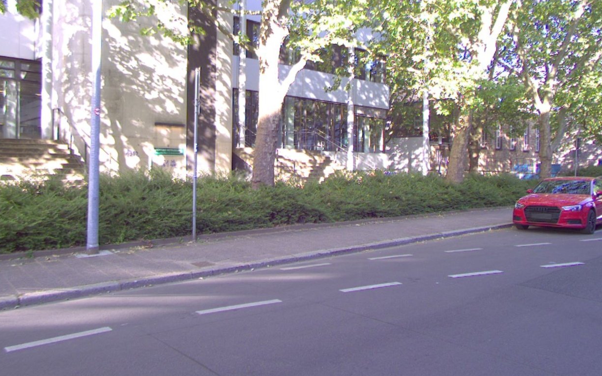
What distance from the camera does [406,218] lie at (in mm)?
13994

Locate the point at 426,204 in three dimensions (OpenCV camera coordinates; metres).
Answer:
(3.82, 0.49, 15.34)

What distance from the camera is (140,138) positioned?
665 inches

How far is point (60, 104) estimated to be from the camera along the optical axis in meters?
16.1

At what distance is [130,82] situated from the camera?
16517 millimetres

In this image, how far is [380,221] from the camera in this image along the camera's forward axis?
13.2 meters

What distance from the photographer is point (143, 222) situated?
349 inches

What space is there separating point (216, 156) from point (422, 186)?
26.2 ft

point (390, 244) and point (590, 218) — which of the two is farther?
point (590, 218)

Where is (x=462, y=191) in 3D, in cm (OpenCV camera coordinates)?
(545, 10, 1701)

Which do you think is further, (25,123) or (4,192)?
(25,123)

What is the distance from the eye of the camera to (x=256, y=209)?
34.9 feet

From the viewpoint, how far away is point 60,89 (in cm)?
1614

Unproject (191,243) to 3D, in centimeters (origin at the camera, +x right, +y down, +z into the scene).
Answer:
(-203, 99, 891)

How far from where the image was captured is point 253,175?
11470mm

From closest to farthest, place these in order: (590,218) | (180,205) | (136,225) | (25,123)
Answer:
1. (136,225)
2. (180,205)
3. (590,218)
4. (25,123)

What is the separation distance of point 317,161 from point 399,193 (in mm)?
8169

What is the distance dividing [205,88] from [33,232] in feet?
39.8

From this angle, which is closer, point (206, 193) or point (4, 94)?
point (206, 193)

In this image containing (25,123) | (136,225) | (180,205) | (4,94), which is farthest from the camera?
(25,123)

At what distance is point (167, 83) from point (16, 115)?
655cm

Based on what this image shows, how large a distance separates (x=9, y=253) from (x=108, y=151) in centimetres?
960

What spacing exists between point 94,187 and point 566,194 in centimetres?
1140
